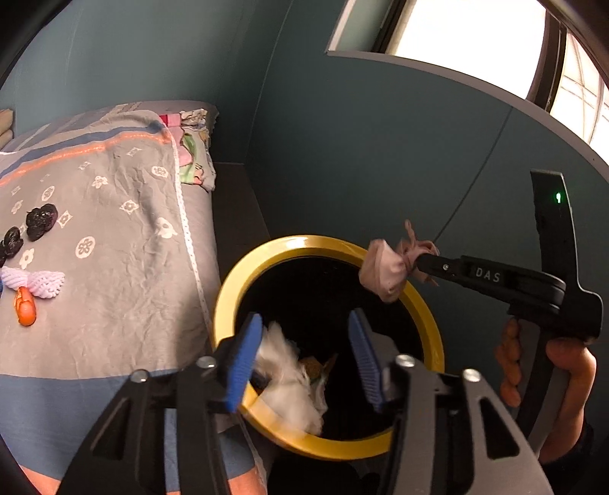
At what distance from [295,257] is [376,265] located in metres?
0.116

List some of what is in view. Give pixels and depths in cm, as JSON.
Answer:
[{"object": "grey bedspread", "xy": [126, 274], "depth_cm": 25.3}, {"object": "teal wall", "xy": [381, 152], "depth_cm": 45.5}]

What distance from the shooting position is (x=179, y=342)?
222 mm

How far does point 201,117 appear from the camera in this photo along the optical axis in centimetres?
69.5

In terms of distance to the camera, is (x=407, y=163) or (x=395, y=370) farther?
(x=407, y=163)

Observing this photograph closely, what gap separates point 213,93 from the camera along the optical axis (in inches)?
45.25

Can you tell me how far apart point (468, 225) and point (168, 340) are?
17.30 inches

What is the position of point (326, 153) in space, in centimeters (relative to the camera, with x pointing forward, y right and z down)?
(65.1, 6.6, -31.7)

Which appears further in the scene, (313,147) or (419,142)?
(313,147)

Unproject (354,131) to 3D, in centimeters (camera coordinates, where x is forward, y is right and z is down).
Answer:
(52.7, 12.7, -32.7)

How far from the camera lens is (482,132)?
24.2 cm

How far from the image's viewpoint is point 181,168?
1.488ft

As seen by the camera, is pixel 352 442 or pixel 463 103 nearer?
pixel 352 442

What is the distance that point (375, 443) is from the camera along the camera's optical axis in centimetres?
14.9

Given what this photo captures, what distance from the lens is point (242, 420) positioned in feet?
0.645

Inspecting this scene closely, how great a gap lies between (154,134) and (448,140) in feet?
2.367

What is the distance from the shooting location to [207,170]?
0.525 meters

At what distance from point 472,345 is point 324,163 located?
0.606 metres
